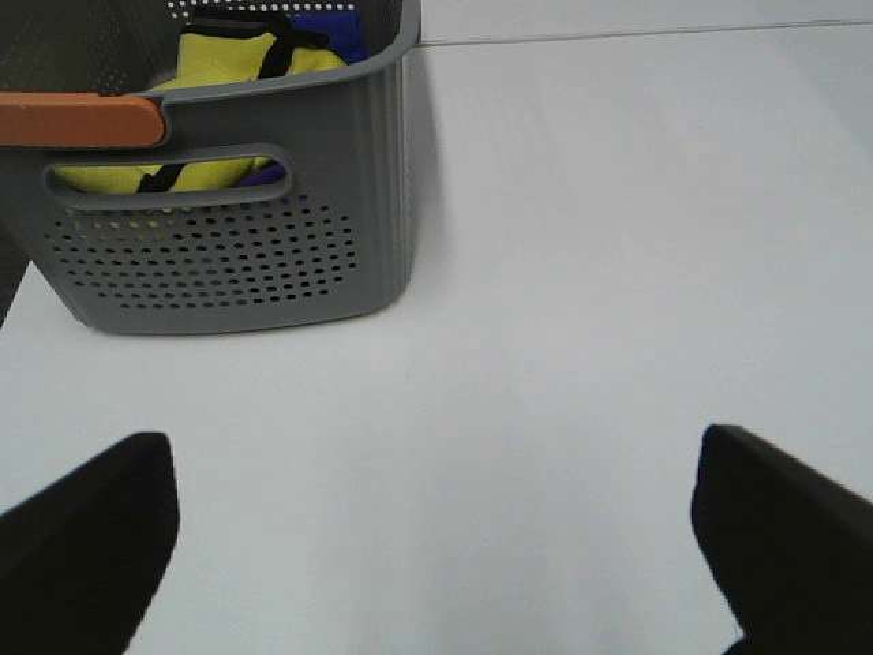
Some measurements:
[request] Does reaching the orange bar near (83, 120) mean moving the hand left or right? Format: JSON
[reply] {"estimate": "left"}
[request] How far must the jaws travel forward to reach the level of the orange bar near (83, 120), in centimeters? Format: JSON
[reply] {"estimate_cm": 19.6}
